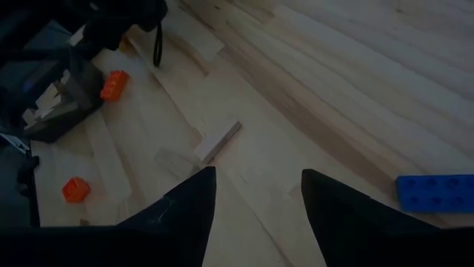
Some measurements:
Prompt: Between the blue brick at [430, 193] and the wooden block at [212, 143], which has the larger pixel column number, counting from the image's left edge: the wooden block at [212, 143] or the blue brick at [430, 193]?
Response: the blue brick

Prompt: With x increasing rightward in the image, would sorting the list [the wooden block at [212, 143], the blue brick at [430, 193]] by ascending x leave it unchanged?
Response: yes

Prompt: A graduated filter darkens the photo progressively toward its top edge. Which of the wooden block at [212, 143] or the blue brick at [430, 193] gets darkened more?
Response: the wooden block

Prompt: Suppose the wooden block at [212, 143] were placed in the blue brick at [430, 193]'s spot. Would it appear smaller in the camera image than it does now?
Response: no

